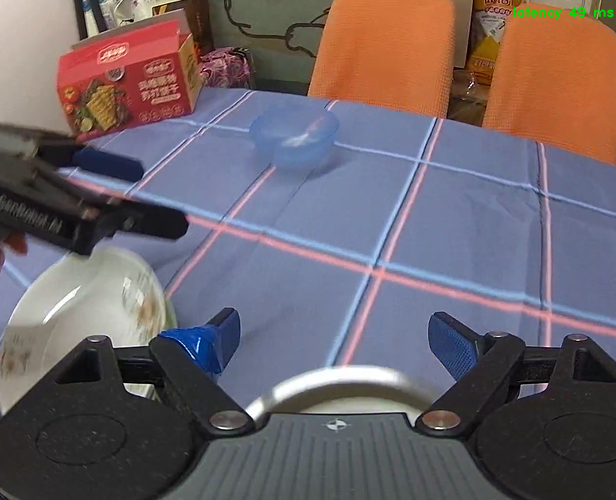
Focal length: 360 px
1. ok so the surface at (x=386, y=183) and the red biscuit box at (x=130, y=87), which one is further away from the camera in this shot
The red biscuit box at (x=130, y=87).
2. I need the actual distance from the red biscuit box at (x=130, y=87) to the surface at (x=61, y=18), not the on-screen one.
About 14.1 in.
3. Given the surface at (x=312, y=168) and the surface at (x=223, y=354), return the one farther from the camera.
The surface at (x=312, y=168).
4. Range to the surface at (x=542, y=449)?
About 1.7 in.
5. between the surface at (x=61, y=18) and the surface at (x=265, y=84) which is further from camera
The surface at (x=265, y=84).
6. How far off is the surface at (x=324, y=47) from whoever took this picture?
About 33.4 in.
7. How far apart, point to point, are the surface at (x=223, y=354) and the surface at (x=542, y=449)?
About 3.9 in.
